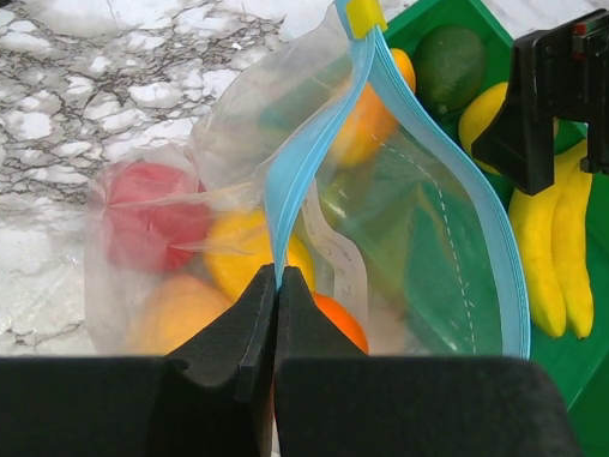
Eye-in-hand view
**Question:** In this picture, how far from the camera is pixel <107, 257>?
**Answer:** 32.6 cm

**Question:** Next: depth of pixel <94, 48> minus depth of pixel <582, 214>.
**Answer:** -5.7 cm

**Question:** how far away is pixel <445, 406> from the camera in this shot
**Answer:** 3.1 cm

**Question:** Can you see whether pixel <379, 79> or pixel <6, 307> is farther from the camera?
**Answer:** pixel <6, 307>

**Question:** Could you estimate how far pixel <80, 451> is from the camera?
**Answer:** 2.9 cm

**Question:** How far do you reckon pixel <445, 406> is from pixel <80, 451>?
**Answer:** 2.4 cm

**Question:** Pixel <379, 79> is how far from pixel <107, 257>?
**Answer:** 24.2 cm

